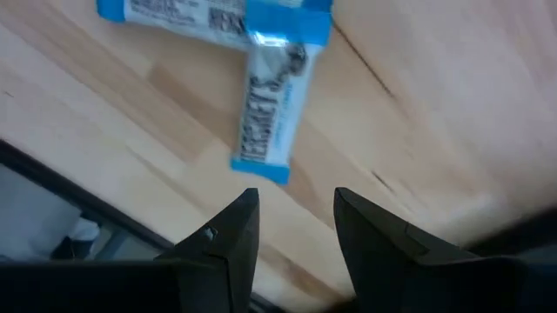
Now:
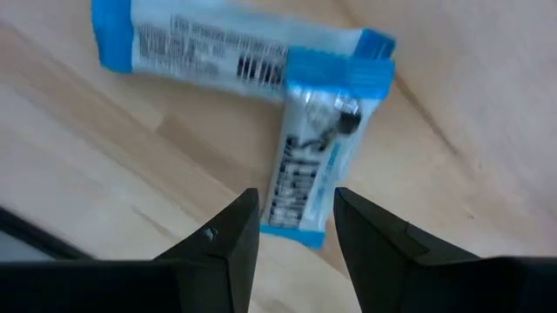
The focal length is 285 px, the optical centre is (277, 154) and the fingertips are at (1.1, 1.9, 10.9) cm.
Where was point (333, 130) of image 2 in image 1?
[286, 72]
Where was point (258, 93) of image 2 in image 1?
[225, 41]
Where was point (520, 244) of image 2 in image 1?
[456, 186]
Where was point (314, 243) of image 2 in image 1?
[281, 179]
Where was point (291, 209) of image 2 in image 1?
[257, 144]
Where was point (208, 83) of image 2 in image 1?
[186, 32]
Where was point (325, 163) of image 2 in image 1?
[281, 101]
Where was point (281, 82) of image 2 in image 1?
[243, 30]
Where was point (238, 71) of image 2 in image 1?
[209, 21]
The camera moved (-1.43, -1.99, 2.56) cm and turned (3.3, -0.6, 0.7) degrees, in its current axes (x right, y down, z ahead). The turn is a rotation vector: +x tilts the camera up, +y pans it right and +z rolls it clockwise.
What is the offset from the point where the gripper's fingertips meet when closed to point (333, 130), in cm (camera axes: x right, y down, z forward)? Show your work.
Same point in image 1: (286, 72)
Lens distortion: small
Corrected for the turn = (286, 72) rotated by (-3.3, 0.6, -0.7) degrees = (288, 89)
Parallax in x = 288 - 333 = -45 px
Pixels from centre = 288 - 277 = 11 px
Depth = (focal length * move right - pixels from centre * move ahead) / parallax = (285 * (-1.43) - 11 * 2.56) / (-45) = (-407.55 - 28.16) / (-45) = -435.71 / (-45) = 9.7 cm
Right of the camera = (x - centre x) * depth / focal length = (333 - 277) * 9.7 / 285 = 1.9 cm
Down from the camera = (y - centre y) * depth / focal length = (130 - 154) * 9.7 / 285 = -0.8 cm
Offset = (right, down, depth) - fingertips = (1.9, -0.8, 9.7) - (1.1, 1.9, 10.9) = (0.8, -2.7, -1.2) cm
Would the fingertips close on that exact spot? no
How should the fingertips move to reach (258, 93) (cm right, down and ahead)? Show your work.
Same point in image 1: (225, 41)
Lens distortion: small
Corrected for the turn = (225, 41) rotated by (-3.3, 0.6, -0.7) degrees = (228, 60)
Parallax in y = 60 - 93 = -33 px
Pixels from centre = 60 - 154 = -94 px
Depth = (focal length * move down - pixels from centre * move ahead) / parallax = (285 * (-1.99) - (-94) * 2.56) / (-33) = (-567.15 - (-240.64)) / (-33) = -326.51 / (-33) = 9.9 cm
Right of the camera = (x - centre x) * depth / focal length = (258 - 277) * 9.9 / 285 = -0.7 cm
Down from the camera = (y - centre y) * depth / focal length = (93 - 154) * 9.9 / 285 = -2.1 cm
Offset = (right, down, depth) - fingertips = (-0.7, -2.1, 9.9) - (1.1, 1.9, 10.9) = (-1.8, -4.0, -1.0) cm
Would the fingertips close on that exact spot? no
